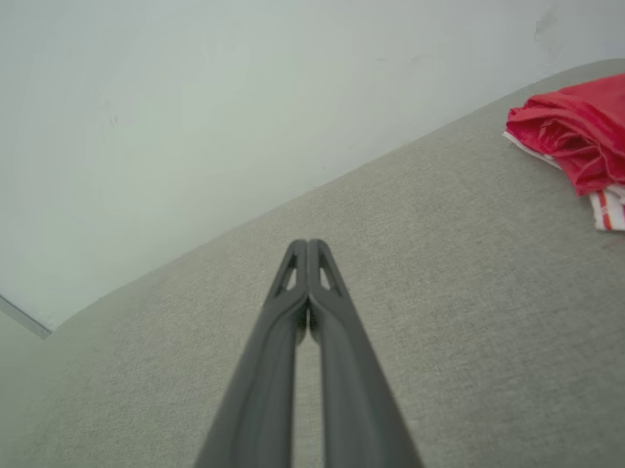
Determine whether the surface at (77, 298) is positioned farther from the camera than the surface at (60, 147).
A) Yes
B) No
-> A) Yes
I need the actual distance from the surface at (513, 144) to the surface at (159, 251), not the on-screen one.
A) 46.5cm
B) 124.4cm
C) 76.0cm
-> C) 76.0cm
The surface at (407, 29) is how far from the camera?
A) 51.0cm
B) 34.2cm
C) 76.1cm
D) 113.4cm
-> A) 51.0cm
The surface at (513, 144): less than 17cm from camera?
A) Yes
B) No
-> B) No
which one closer to camera, the surface at (159, 251) or the surface at (153, 150)?
A) the surface at (159, 251)
B) the surface at (153, 150)
-> B) the surface at (153, 150)
